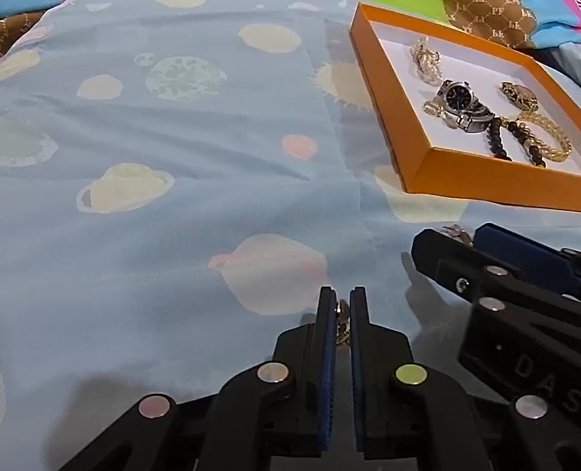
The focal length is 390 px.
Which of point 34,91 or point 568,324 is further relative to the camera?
point 34,91

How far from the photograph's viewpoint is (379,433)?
6.6cm

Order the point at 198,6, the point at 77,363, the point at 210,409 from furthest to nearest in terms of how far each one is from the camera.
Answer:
the point at 198,6
the point at 77,363
the point at 210,409

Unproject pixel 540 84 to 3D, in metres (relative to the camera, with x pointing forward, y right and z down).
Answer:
(0.314, 0.254, -0.153)

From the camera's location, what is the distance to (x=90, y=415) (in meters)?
0.106

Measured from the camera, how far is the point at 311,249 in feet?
0.536

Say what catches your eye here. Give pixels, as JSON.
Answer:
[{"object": "small gold earring", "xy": [341, 320]}]

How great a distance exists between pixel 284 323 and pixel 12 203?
13.4 centimetres

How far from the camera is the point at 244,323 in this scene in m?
0.138

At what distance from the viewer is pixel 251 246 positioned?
6.25 inches

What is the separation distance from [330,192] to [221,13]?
0.700ft

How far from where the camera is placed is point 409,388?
0.073 m

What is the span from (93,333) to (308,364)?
0.276 ft

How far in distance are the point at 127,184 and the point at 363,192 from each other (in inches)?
4.46

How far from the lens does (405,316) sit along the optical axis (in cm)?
15.1

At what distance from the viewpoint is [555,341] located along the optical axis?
0.066 meters

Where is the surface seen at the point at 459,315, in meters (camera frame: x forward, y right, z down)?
(0.154, 0.072, 0.036)

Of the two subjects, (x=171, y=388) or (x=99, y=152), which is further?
(x=99, y=152)
